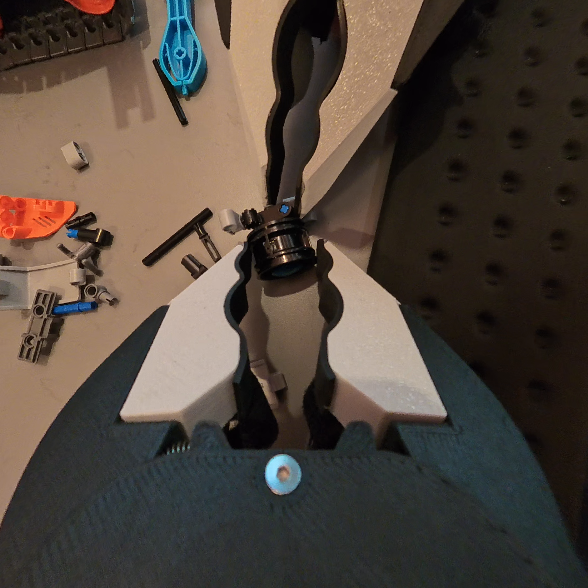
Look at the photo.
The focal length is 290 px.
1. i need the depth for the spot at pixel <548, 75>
It's roughly 13.2 cm from the lens.
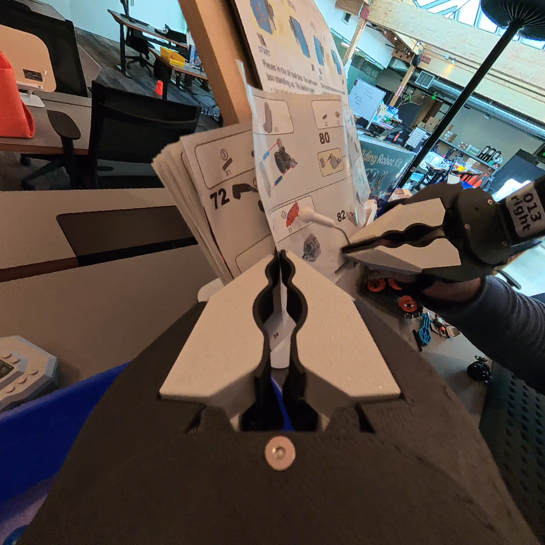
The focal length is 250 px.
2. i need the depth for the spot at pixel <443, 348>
It's roughly 47.3 cm from the lens.
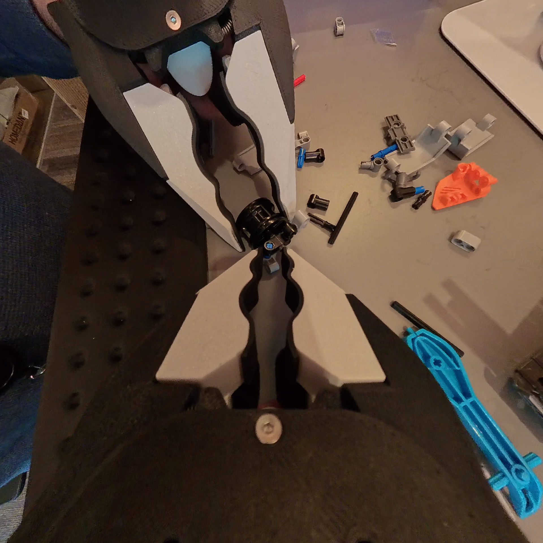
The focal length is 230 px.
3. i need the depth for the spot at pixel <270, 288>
It's roughly 16.0 cm from the lens.
